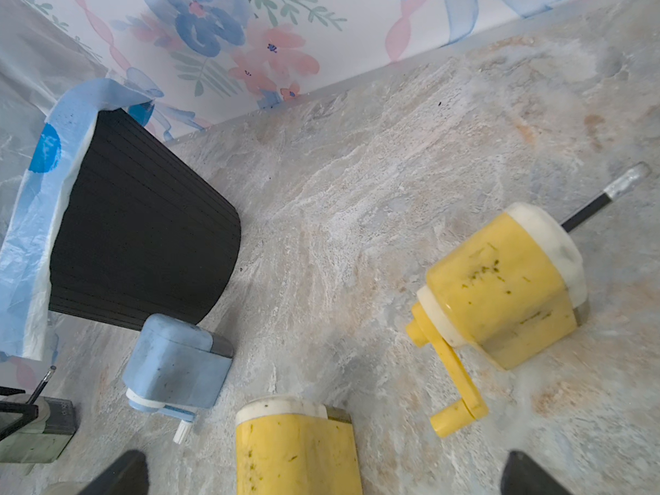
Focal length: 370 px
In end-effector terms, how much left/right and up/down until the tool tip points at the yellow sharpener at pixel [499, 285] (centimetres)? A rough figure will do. right 8 cm / up 0 cm
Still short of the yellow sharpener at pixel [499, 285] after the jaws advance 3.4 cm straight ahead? yes
